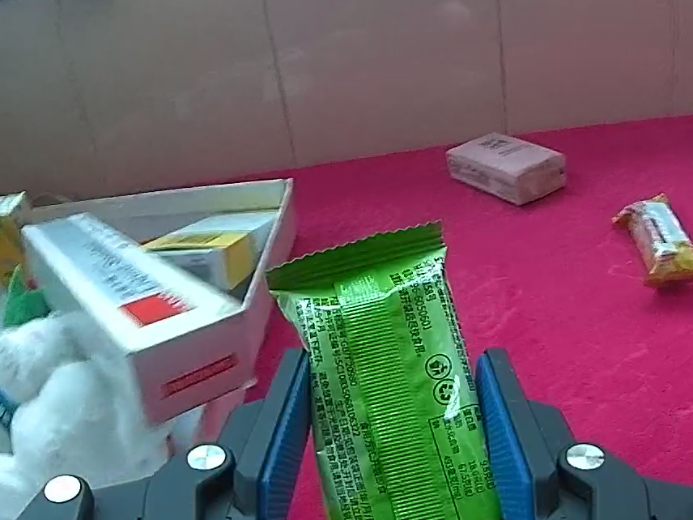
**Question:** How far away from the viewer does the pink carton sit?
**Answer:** 321mm

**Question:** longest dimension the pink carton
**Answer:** 84mm

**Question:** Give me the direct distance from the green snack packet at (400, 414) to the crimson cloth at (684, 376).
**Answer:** 147mm

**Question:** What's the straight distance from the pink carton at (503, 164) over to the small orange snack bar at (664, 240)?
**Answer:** 123mm

